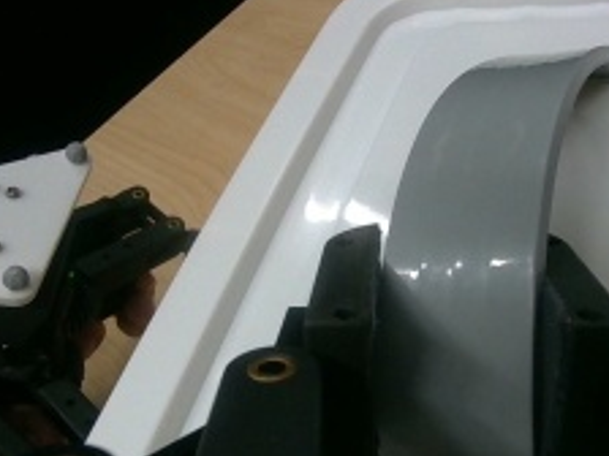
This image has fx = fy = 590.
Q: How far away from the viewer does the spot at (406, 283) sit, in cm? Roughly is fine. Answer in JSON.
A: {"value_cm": 9}
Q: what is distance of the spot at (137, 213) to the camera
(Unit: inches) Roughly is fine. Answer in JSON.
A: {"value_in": 11}
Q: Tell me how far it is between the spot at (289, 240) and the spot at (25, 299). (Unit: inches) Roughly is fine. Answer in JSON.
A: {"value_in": 3}
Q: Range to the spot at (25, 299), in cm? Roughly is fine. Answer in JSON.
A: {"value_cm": 18}
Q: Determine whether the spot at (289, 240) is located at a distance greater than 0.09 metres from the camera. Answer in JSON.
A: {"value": true}
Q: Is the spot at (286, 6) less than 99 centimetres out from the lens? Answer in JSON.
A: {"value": true}
